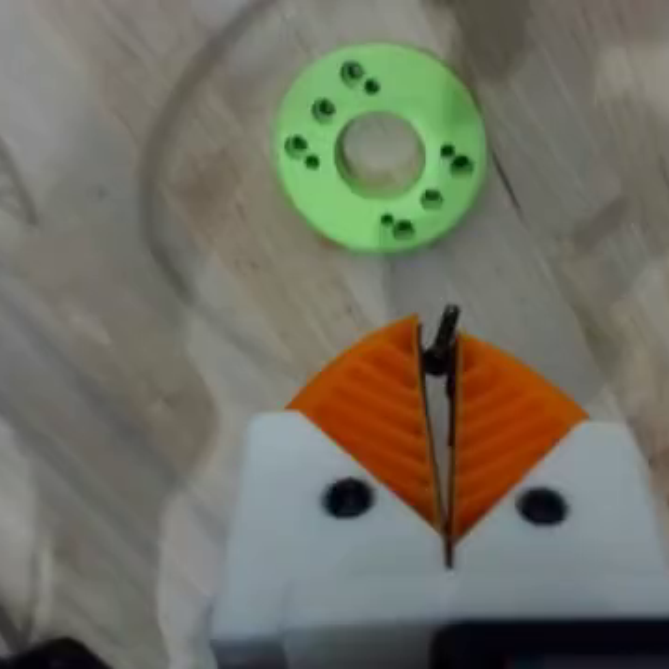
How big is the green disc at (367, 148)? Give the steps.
Physical size: about 8.8 cm
Edge pixels: (274, 148), (485, 148)
Size in pixels = 485 - 274 = 211 px
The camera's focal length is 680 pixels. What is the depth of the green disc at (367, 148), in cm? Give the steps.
Distance = focal length * physical size / size in pixels = 680 * 8.8 / 211 = 28.4 cm
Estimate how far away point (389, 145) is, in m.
0.298
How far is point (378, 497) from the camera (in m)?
0.141
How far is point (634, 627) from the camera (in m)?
0.100
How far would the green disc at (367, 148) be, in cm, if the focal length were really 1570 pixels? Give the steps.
Distance = focal length * physical size / size in pixels = 1570 * 8.8 / 211 = 65.5 cm
